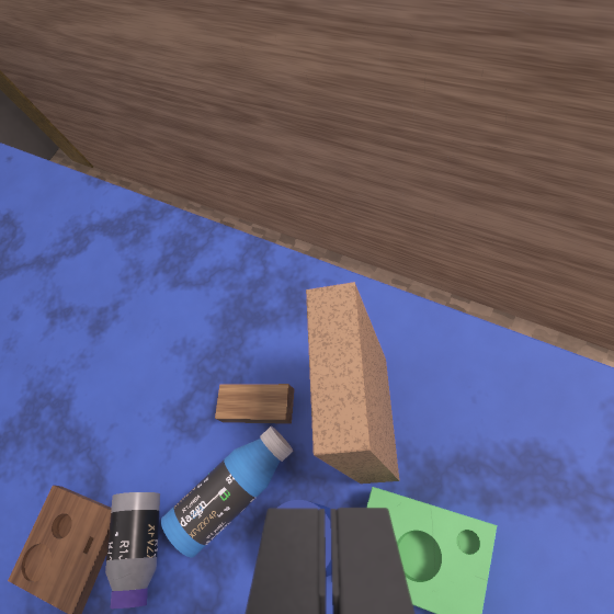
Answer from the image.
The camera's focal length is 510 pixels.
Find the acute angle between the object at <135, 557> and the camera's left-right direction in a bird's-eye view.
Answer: 86°
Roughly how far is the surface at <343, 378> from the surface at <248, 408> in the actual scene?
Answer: 19.3 cm
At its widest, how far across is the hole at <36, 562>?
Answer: 3.3 cm
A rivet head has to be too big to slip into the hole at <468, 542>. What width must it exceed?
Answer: 1.7 cm
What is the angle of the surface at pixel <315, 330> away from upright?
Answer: 90°
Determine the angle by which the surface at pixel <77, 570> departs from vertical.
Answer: 90°
